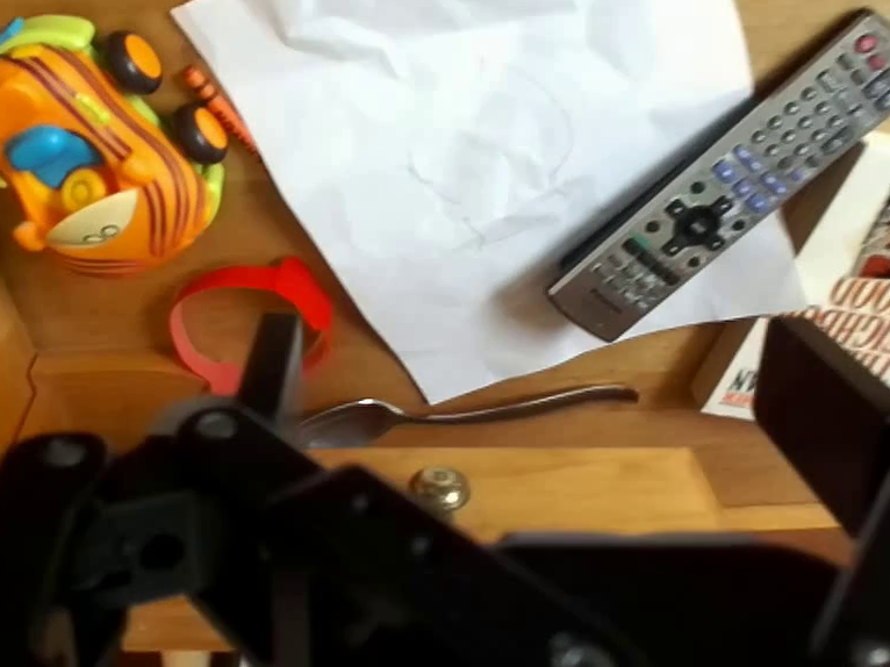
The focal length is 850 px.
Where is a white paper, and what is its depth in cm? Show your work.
Pixel: (480, 64)
Opposite edges: (301, 221), (731, 0)
Size in the image = √((731 − 301)² + (221 − 0)²) = 483 px
Physical size ≈ 21.4 cm
Distance = focal length × physical size ÷ size in the image = 850 × 21.4 ÷ 483 = 37.7 cm
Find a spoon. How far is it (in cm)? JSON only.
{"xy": [351, 424], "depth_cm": 51.3}
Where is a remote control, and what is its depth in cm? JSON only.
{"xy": [670, 232], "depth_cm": 40.9}
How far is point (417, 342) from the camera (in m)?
0.480
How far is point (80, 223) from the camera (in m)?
0.350
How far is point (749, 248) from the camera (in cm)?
42.4
